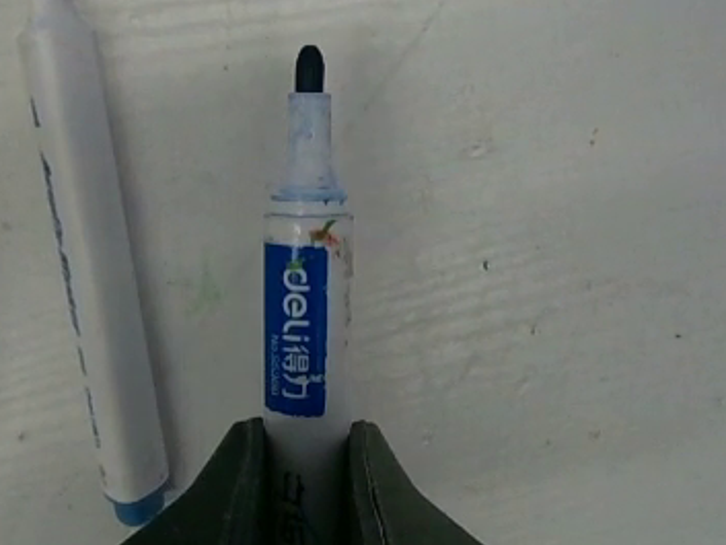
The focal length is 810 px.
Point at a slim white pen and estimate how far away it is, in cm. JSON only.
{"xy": [58, 46], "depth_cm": 13.6}
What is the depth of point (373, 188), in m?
0.15
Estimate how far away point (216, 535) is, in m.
0.09
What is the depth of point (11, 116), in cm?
14.4
